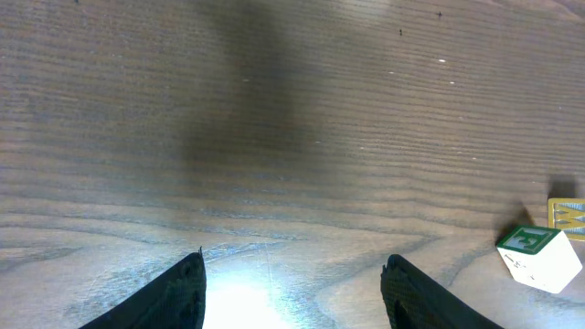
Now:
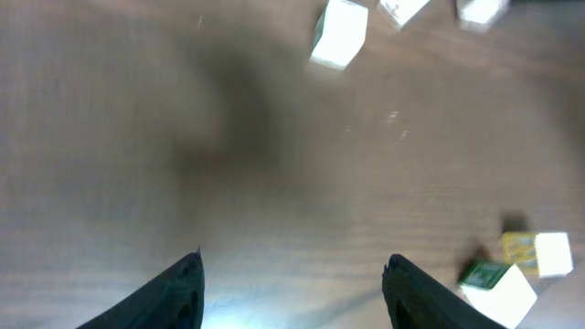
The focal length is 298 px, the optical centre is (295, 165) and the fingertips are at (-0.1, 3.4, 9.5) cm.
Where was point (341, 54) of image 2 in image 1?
out of view
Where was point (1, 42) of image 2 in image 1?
out of view
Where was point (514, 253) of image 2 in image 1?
[561, 219]
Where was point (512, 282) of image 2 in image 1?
[557, 249]
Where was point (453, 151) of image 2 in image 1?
[505, 104]
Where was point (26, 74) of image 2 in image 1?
out of view
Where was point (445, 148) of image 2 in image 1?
[496, 100]
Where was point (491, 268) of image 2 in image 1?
[535, 232]
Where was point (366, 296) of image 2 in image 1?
[399, 251]
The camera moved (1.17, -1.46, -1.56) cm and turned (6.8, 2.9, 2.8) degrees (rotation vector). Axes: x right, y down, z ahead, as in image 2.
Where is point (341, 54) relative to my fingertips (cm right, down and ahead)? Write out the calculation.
In image 1: out of view, so can't triangulate
Depth ≈ 22.5 cm
Right of the camera = (x − centre x) × depth ÷ focal length = (341 − 295) × 22.5 ÷ 298 = 3.5 cm
Down from the camera = (y − centre y) × depth ÷ focal length = (54 − 165) × 22.5 ÷ 298 = -8.4 cm
From the fingertips = (right, down, depth) − fingertips = (3.5, -8.4, 22.5) − (-0.1, 3.4, 9.5) = (3.6, -11.8, 13.0) cm
Between the fingers? no
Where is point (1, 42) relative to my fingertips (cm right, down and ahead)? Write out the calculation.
In image 1: out of view, so can't triangulate
Depth ≈ 17.4 cm
Right of the camera ≈ -17.3 cm
Down from the camera ≈ -7.3 cm
From the fingertips = (right, down, depth) − fingertips = (-17.3, -7.3, 17.4) − (-0.1, 3.4, 9.5) = (-17.2, -10.7, 7.9) cm
Between the fingers? no
